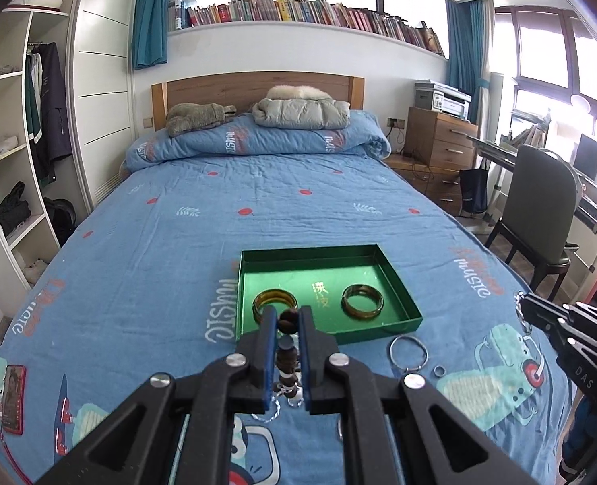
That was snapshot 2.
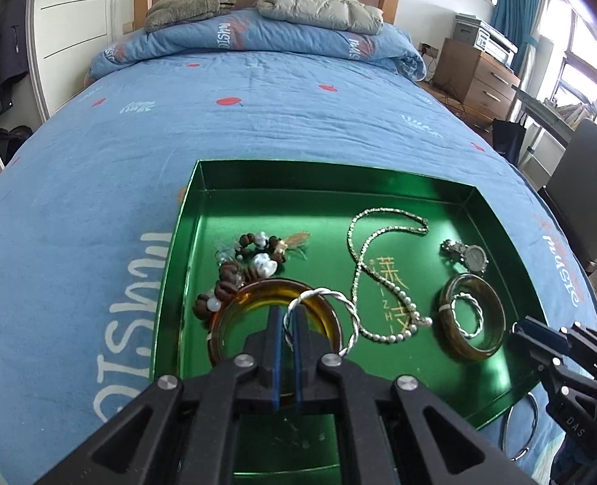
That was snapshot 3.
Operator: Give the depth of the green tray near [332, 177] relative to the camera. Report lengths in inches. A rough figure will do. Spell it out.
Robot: Eight inches.
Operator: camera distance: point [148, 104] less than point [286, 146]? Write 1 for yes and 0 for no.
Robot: 0
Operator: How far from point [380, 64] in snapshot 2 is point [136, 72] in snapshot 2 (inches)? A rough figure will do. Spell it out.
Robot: Seventy-five inches.
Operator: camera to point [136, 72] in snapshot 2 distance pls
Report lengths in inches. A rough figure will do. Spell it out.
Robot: Forty-nine inches.
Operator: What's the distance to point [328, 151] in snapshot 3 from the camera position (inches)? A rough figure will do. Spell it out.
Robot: Eleven inches.
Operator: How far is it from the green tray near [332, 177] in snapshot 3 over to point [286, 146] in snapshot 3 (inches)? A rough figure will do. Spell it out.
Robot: Four inches.
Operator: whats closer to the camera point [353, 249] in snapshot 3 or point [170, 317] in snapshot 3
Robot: Point [170, 317] in snapshot 3.
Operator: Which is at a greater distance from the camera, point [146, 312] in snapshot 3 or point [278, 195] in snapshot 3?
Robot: Point [278, 195] in snapshot 3.
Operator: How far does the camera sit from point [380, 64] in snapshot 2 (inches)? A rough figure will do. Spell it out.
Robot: Fifty-nine inches.
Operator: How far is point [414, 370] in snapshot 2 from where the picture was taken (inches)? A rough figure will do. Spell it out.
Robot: Twelve inches.
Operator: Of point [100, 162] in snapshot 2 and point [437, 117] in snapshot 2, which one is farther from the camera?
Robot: Point [437, 117] in snapshot 2.
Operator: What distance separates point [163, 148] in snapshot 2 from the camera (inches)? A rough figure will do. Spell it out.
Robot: Forty-five inches.
